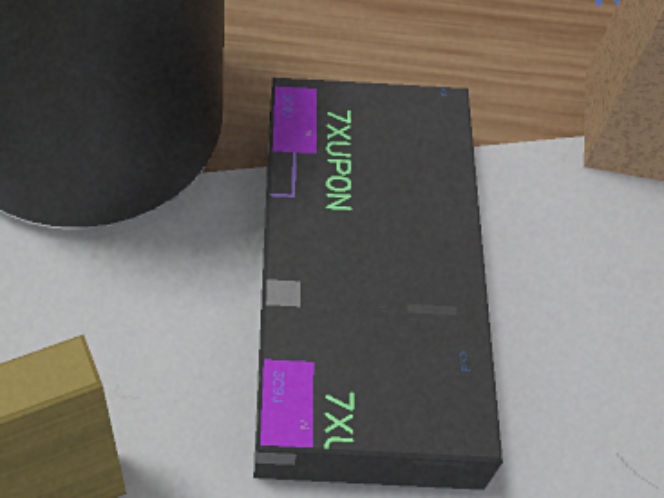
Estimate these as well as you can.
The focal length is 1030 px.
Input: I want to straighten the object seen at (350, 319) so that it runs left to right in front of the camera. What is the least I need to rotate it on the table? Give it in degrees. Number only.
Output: 90
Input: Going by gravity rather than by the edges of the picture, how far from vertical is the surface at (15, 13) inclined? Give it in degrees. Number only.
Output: 0
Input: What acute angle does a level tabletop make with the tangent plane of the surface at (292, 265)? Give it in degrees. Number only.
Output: 0
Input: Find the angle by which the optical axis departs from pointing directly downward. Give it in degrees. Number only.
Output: 32
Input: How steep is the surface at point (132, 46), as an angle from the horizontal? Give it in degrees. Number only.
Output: 90
